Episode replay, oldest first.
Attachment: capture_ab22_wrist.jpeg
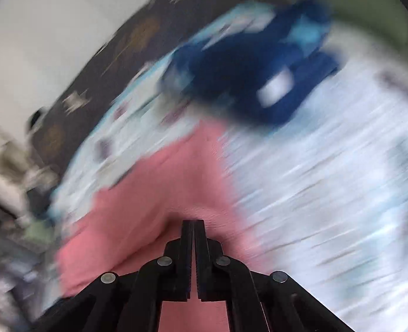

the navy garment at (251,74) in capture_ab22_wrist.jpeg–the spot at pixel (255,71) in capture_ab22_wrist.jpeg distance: 0.004m.
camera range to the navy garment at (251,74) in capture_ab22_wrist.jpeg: 0.146m.
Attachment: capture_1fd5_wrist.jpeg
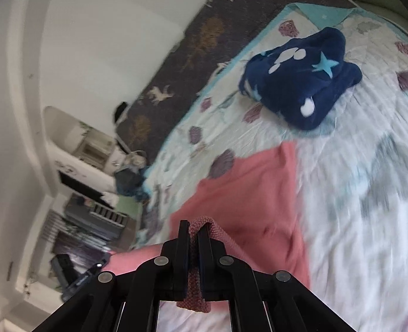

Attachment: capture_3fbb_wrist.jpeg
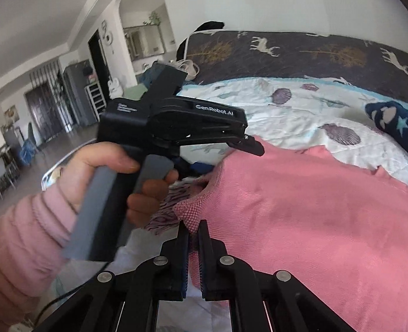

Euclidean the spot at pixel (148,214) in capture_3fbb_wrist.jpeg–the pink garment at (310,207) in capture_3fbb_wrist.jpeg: 0.166m.
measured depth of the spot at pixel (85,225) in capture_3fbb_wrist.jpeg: 0.102m.
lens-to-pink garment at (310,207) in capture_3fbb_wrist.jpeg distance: 0.172m.
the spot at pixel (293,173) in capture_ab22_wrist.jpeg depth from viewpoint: 0.139m.
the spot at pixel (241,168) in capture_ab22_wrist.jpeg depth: 0.175m.
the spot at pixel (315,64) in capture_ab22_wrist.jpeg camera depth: 0.156m.
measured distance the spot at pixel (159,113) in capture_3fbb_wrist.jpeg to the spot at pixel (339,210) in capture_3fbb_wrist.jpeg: 0.208m.
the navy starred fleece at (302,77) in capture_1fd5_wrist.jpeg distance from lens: 0.236m.
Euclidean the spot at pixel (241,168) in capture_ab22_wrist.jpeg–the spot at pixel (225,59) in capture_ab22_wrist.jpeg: 0.116m.
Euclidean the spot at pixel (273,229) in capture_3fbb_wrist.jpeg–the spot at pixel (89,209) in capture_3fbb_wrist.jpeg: 0.159m.
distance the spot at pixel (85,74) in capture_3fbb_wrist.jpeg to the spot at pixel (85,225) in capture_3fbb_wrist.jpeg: 4.491m.
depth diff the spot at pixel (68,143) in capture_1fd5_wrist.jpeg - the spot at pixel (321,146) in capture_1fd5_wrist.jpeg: 2.817m.
